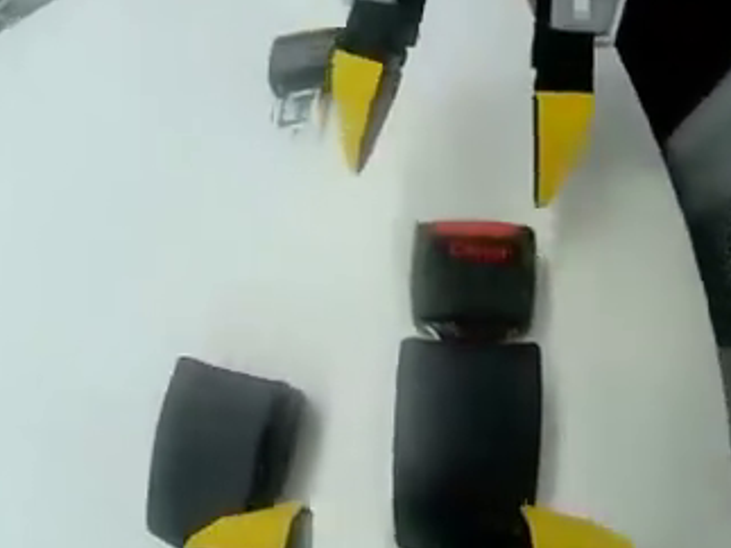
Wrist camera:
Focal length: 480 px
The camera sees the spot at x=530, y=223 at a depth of 223 mm.
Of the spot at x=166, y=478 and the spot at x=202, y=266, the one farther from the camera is the spot at x=202, y=266.
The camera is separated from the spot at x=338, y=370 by 203 mm.
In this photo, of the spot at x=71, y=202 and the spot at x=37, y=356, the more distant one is the spot at x=71, y=202.
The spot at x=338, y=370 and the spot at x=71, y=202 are 235 mm apart.
